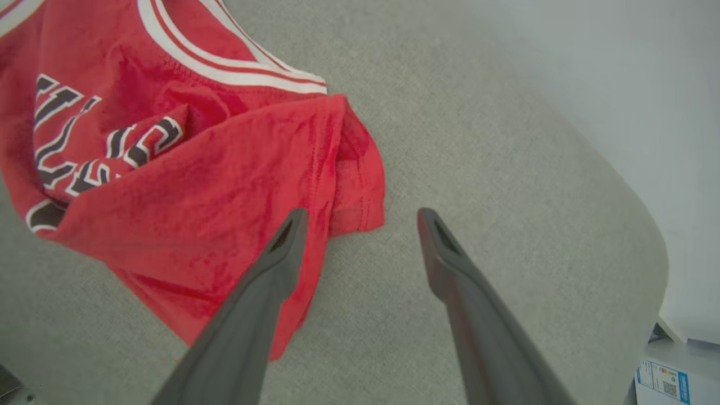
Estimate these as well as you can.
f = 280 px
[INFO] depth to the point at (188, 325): 17 centimetres.
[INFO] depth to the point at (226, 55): 19 centimetres.
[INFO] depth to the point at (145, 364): 18 centimetres.
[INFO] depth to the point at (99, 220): 13 centimetres.
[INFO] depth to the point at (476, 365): 6 centimetres.
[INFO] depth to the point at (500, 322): 6 centimetres.
